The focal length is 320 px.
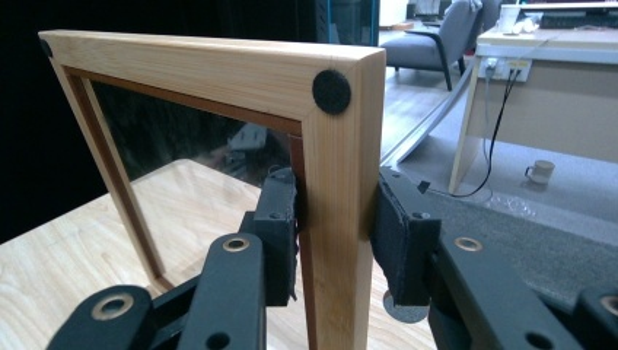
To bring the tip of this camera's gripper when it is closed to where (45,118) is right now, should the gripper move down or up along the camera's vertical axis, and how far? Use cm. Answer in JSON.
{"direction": "up", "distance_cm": 15.6}

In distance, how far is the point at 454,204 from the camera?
158.2 cm

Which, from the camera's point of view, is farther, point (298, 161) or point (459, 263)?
point (298, 161)

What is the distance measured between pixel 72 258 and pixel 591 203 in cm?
196.6

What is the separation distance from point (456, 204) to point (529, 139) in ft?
1.49

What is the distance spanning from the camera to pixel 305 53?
76 millimetres

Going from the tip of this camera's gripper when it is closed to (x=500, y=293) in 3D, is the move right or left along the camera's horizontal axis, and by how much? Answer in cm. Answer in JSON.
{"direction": "right", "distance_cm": 2.5}

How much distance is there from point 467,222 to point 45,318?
152.1cm

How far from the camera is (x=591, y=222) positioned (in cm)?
138.6

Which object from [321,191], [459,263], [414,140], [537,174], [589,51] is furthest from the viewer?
[414,140]

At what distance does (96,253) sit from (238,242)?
19.87 inches

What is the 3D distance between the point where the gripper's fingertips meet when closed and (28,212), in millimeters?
1114

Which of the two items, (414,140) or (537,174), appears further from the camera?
(414,140)

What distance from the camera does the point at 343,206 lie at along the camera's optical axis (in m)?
0.09

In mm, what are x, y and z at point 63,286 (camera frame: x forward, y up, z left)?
(417, -148, 325)

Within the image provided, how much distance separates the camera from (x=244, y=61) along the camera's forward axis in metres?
0.09

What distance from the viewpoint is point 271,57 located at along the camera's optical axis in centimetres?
8.2

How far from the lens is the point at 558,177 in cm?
167.2

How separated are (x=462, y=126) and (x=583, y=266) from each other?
71.0 centimetres

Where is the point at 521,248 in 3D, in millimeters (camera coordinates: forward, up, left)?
(1309, -308, -885)

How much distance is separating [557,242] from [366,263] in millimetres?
1614

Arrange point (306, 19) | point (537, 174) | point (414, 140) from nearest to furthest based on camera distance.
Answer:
point (306, 19)
point (537, 174)
point (414, 140)

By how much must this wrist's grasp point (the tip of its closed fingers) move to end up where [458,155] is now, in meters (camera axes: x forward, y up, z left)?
(1.396, 0.099, -0.707)

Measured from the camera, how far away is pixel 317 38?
136.4 centimetres

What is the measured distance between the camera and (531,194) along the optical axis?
5.167 feet

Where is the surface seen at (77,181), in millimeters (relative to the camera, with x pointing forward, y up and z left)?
(941, -21, 689)

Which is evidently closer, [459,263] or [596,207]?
[459,263]
